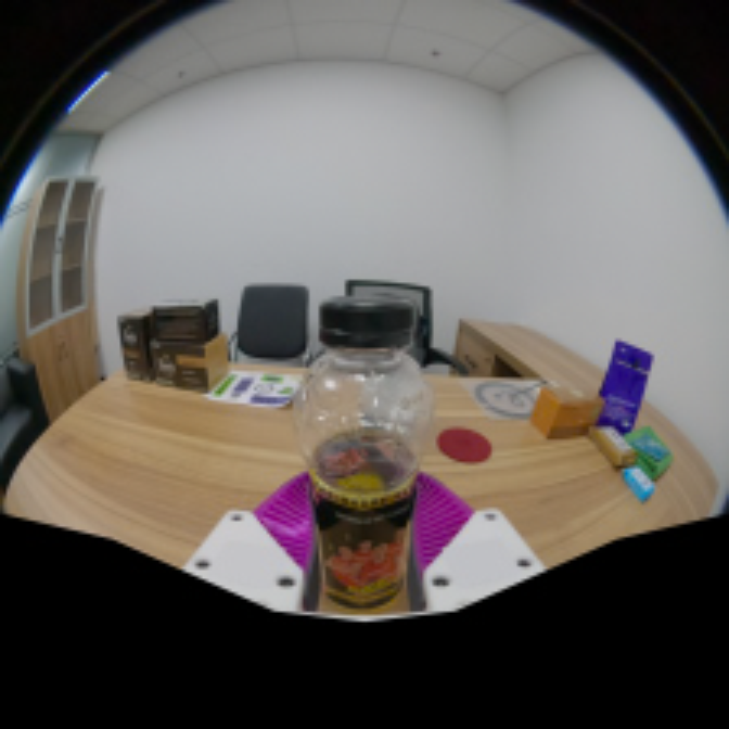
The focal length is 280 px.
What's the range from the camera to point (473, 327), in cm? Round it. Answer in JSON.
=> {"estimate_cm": 125}
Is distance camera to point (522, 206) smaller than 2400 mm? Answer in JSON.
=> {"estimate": true}
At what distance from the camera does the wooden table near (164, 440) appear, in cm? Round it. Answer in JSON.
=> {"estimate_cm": 33}
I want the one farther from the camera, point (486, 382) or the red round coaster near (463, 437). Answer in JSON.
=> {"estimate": "point (486, 382)"}
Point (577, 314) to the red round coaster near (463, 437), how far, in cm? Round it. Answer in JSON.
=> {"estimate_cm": 109}
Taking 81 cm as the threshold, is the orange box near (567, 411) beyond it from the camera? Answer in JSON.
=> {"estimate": false}
